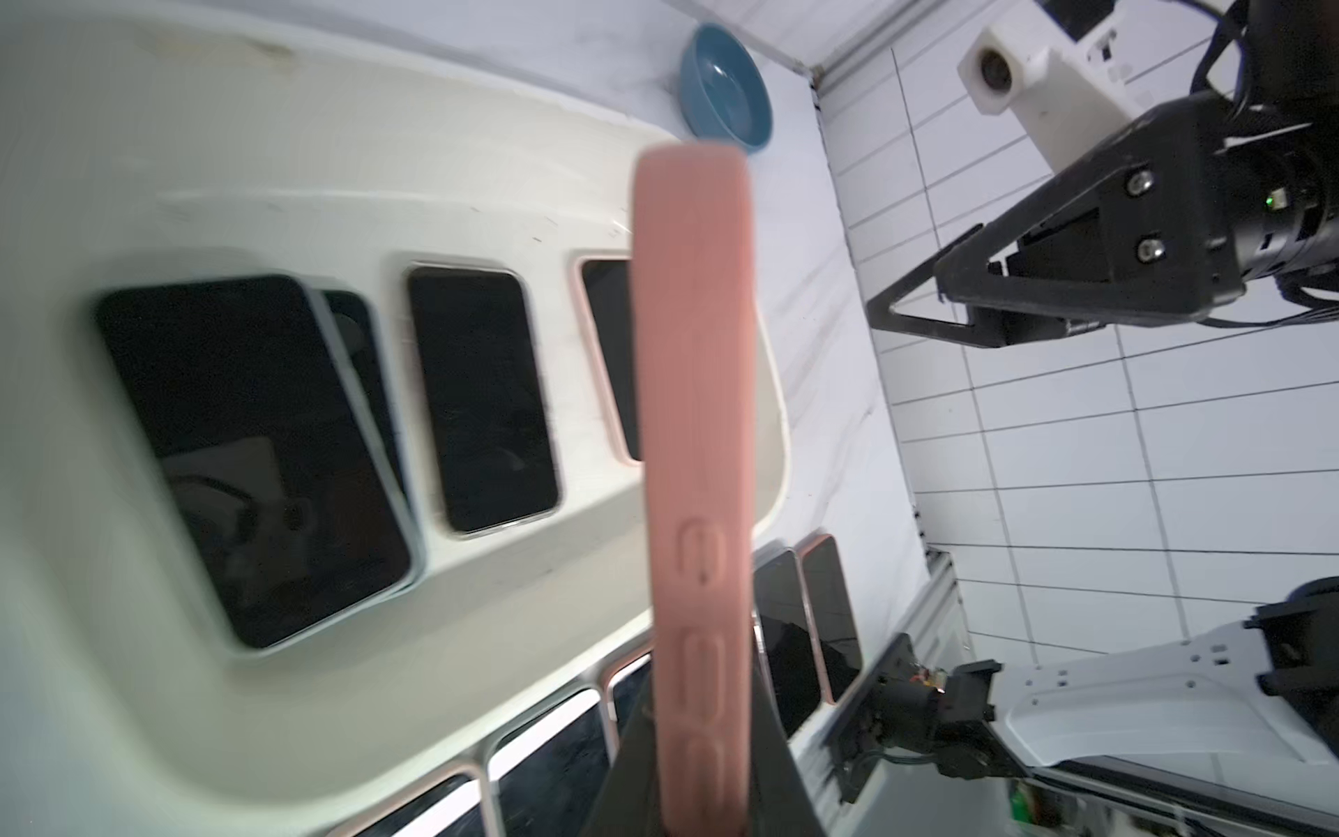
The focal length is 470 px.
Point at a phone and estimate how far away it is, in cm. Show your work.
Position in the image: (467, 306)
Opposite edges: (462, 268), (506, 523)
Apparent size = sqrt((506 - 462)**2 + (523 - 268)**2) = 259 px
Actual size ~ 14.6 cm
Distance = focal length * actual size / apparent size = 470 * 14.6 / 259 = 26.5 cm
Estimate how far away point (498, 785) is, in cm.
25.3
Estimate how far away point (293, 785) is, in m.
0.156
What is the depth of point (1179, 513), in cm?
54.7
